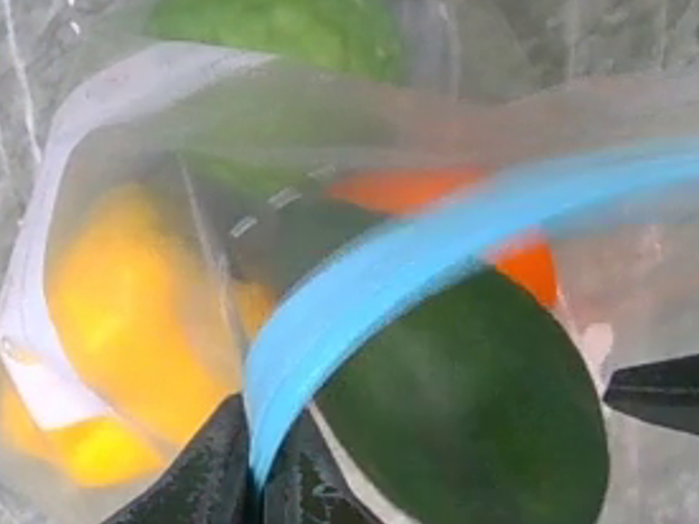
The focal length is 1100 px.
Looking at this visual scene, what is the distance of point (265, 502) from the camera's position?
10.7 cm

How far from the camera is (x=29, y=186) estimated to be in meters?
0.364

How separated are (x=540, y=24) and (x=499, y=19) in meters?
0.013

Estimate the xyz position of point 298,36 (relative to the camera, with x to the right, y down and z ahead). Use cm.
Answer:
(-1.4, -6.1, 29.8)

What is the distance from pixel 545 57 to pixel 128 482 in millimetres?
201

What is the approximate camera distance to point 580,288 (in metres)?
0.371

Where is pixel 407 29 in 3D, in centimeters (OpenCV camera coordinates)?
(1.8, -7.4, 35.2)

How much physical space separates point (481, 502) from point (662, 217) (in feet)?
0.548

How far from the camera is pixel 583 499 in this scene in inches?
9.45

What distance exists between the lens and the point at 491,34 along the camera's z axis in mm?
357

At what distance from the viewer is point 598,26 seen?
1.170ft

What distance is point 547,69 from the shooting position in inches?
14.13

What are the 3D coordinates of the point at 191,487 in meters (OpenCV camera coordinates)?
(-0.016, 0.022, 0.107)

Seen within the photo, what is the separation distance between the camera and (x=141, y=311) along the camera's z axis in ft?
0.996

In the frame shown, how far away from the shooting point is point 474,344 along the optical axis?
23.3 cm
